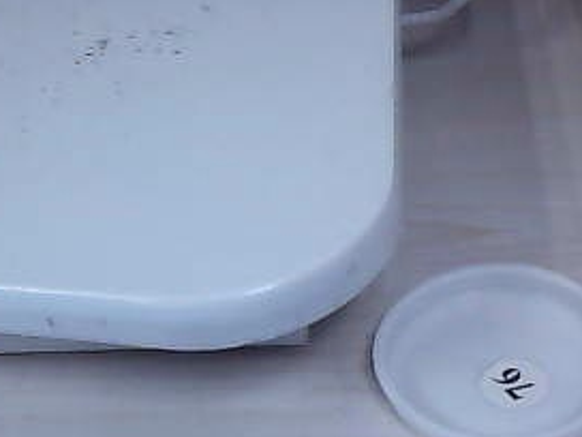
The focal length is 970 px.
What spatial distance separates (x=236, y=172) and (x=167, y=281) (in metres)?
0.04

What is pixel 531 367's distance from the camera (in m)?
0.27

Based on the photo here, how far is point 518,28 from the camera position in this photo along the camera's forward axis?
1.351 ft

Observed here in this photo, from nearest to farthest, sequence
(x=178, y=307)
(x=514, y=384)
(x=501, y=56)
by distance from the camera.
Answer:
(x=178, y=307) < (x=514, y=384) < (x=501, y=56)

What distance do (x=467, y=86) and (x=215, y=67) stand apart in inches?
4.54

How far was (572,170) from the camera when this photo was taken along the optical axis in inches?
13.31

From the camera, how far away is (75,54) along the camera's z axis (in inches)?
13.12

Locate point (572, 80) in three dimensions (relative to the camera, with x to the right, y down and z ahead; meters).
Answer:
(0.106, -0.052, 0.378)

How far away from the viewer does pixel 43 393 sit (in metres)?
0.29

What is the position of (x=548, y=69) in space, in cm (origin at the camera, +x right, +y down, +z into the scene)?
(9.9, -5.7, 38.7)

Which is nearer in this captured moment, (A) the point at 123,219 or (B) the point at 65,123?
(A) the point at 123,219

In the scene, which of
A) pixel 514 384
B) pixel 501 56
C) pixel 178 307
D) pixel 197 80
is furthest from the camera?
pixel 501 56

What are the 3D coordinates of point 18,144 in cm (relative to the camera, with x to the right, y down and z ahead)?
(-8.3, -2.2, 29.5)

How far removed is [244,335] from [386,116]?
8.4 centimetres

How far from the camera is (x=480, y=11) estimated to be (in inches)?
16.78

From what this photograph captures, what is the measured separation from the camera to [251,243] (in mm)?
247

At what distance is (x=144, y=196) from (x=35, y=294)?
4.3 cm

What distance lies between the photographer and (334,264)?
0.781ft

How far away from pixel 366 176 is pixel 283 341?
0.05 m

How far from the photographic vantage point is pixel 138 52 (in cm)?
32.9

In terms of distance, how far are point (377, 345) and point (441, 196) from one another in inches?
2.91

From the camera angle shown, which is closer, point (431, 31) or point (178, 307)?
point (178, 307)
